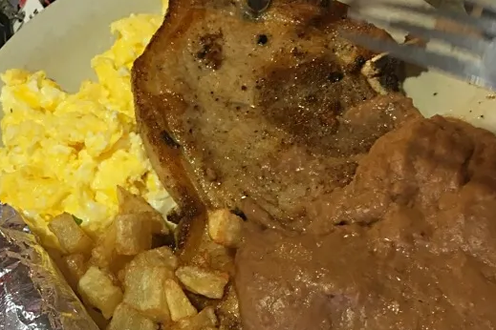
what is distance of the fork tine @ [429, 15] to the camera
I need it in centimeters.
It's 42.8 cm away.
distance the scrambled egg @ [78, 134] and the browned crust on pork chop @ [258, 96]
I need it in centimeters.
Estimated: 6.9 cm.
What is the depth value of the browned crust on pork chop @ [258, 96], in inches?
Close to 17.9 in.
